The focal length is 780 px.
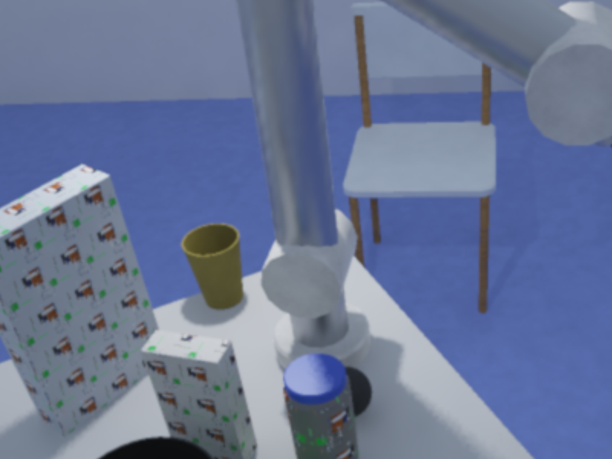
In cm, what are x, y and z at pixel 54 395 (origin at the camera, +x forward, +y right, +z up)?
(100.3, -32.0, -21.3)

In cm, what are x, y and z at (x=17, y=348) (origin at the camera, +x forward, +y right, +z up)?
(96.3, -34.9, -14.5)

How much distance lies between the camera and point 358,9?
2386mm

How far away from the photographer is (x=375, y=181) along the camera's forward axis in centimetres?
229.3

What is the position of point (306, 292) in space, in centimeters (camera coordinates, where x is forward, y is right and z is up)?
(99.3, 0.1, -8.2)

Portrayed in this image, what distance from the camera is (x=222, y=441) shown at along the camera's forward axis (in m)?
0.934

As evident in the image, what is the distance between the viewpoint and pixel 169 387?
2.978 ft

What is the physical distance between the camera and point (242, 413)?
36.49 inches

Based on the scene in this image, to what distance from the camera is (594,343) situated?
7.432 feet

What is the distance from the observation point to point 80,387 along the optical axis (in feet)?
3.387

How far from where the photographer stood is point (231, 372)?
889 millimetres

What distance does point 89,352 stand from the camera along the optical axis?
1028 mm
